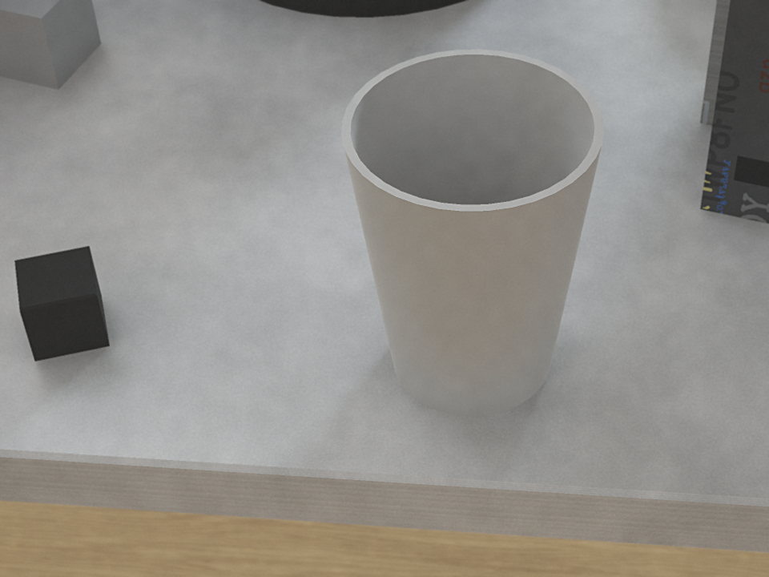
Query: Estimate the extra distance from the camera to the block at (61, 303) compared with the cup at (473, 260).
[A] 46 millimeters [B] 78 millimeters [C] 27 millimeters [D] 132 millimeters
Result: B
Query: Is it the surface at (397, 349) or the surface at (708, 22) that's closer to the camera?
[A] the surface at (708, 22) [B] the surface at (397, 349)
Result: B
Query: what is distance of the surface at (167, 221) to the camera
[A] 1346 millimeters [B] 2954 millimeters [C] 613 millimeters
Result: C
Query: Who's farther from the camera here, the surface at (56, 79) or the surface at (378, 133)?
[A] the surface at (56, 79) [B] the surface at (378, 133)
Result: A
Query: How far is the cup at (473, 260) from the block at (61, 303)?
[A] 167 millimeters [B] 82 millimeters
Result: A
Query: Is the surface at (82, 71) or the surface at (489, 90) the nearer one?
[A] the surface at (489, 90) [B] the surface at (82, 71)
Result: A
